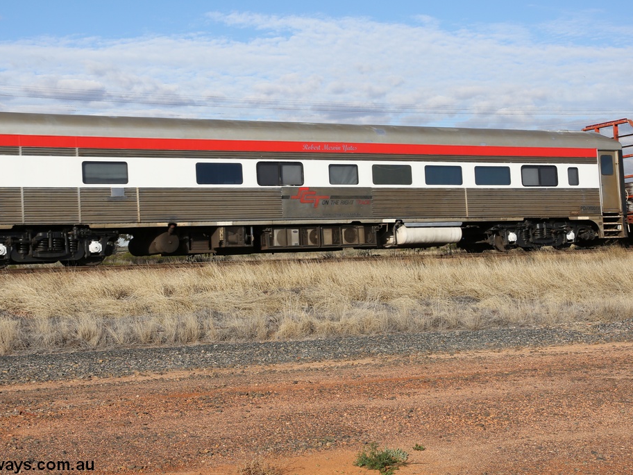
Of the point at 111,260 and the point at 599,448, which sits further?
the point at 111,260

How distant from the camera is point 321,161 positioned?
56.8 feet

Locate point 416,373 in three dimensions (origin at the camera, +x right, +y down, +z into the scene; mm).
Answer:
(871, 1178, 6609)

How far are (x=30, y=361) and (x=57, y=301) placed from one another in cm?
404

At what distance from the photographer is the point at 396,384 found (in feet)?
20.3

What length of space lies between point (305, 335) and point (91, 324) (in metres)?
2.56

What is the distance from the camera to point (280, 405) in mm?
5521

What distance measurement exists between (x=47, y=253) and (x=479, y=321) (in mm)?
9642

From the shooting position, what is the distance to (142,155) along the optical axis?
15652 mm

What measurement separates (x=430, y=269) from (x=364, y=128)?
14.6 feet

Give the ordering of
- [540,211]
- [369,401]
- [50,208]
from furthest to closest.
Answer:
[540,211] → [50,208] → [369,401]

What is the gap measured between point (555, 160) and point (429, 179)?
3.98 meters

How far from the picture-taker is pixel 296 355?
7.51 meters

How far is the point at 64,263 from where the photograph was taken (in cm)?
1616

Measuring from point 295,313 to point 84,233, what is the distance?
24.7ft

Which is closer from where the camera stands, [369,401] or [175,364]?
[369,401]

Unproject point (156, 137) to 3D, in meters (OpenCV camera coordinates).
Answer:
(-3.38, -2.10, 15.78)

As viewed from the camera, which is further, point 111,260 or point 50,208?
point 111,260

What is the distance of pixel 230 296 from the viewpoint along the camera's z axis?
39.1ft

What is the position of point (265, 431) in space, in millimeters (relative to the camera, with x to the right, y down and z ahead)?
(-329, 1247, 4883)

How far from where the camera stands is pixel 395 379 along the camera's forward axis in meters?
6.37

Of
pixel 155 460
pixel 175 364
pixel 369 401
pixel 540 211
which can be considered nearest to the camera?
pixel 155 460

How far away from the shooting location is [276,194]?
16932mm
